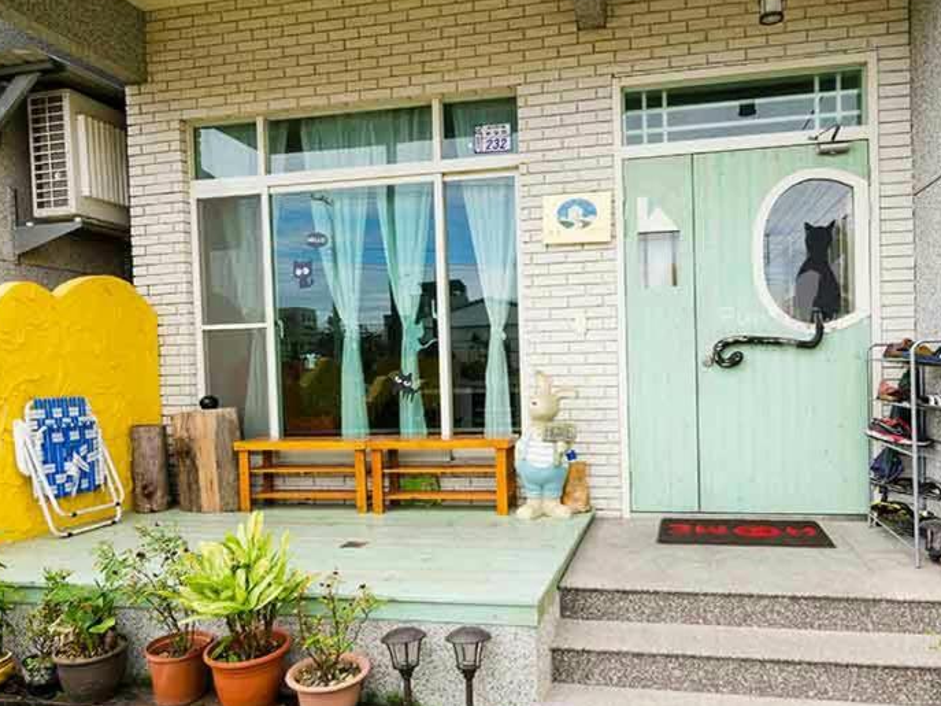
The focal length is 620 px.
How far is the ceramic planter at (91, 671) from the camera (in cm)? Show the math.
Edge pixels: (58, 680), (128, 656)
True span ≈ 30.8 cm
Span in the image = √((128 - 58)² + (680 - 656)²) = 74 px
Depth = focal length · true span / span in the image = 620 · 30.8 / 74 = 258.1 cm
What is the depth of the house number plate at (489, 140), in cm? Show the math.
Edge pixels: (471, 140), (513, 140)
True span ≈ 27.7 cm
Span in the image = 513 - 471 = 42 px
Depth = focal length · true span / span in the image = 620 · 27.7 / 42 = 408.9 cm
